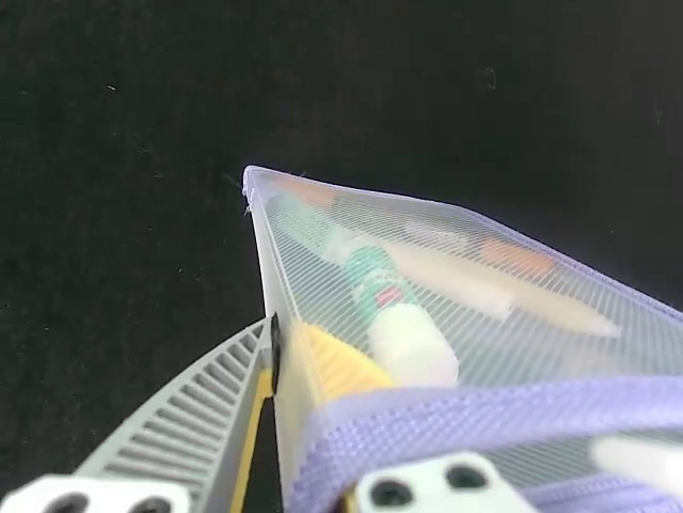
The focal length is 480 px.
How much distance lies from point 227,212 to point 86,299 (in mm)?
96

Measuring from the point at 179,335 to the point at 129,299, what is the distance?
36 millimetres

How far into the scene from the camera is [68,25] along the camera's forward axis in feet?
0.96

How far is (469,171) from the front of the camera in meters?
0.35

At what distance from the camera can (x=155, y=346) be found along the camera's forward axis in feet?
0.95

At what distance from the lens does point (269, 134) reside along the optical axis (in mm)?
318

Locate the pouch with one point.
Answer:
(448, 311)

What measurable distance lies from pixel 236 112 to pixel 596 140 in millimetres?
279

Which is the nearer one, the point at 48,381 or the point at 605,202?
the point at 48,381

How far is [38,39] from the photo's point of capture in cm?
28.8

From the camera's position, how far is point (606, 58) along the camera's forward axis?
39.2 centimetres

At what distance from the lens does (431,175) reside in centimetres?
34.5

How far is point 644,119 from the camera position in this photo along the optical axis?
1.305ft

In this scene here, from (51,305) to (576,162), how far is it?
14.83 inches

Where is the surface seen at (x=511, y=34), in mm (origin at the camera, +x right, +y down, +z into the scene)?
(130, -170, 371)

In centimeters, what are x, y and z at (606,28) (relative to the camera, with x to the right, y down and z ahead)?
(21.7, -18.6, 39.4)

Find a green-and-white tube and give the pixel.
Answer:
(386, 311)
